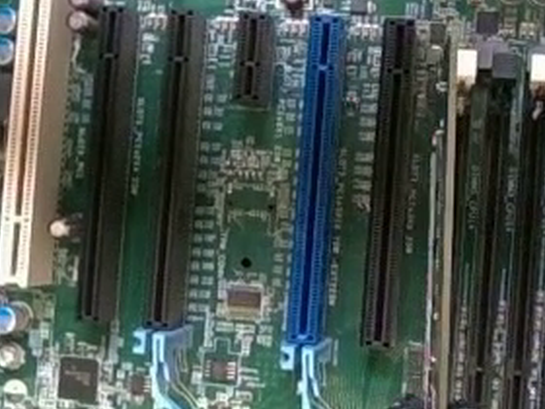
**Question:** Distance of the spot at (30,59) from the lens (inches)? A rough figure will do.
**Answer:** 9 inches

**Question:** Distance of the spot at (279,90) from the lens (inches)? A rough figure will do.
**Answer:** 9 inches

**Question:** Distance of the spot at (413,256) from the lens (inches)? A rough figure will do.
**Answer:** 8 inches

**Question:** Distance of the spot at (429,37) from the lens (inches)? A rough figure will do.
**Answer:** 8 inches

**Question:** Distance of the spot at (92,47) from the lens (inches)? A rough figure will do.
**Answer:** 9 inches

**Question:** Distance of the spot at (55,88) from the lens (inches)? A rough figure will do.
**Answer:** 9 inches

